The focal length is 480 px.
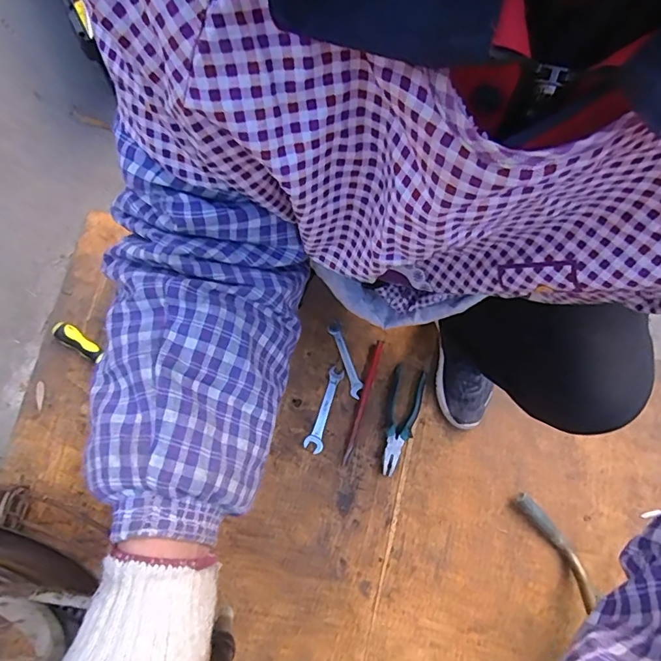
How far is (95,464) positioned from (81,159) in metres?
0.835

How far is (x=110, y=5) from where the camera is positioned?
0.591ft

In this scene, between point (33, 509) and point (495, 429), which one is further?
point (495, 429)

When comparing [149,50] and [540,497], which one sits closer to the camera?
[149,50]

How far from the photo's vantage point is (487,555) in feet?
2.796

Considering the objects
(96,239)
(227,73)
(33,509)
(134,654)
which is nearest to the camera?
(227,73)

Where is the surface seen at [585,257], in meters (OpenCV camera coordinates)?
(0.130, -0.037, 0.244)

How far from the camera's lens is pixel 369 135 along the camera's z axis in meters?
0.217

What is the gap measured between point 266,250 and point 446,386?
624 millimetres

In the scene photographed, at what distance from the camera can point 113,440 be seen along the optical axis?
0.840 ft

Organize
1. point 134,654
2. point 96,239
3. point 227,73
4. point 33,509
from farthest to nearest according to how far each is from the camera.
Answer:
point 96,239 → point 33,509 → point 134,654 → point 227,73

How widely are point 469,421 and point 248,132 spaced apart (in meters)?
0.760

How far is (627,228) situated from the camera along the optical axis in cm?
22.5

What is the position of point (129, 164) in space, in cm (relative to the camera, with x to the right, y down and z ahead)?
(-11.1, -9.2, 26.5)

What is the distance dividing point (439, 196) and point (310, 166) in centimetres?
6.2

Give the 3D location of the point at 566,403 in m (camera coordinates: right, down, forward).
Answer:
(0.245, 0.075, 0.496)

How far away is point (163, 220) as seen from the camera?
0.283 meters

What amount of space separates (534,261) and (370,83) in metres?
0.135

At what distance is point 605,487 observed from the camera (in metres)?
0.897

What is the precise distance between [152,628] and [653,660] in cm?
20.8

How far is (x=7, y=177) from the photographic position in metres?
0.901

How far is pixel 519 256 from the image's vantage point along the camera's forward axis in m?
0.274

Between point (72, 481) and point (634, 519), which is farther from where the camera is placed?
point (634, 519)
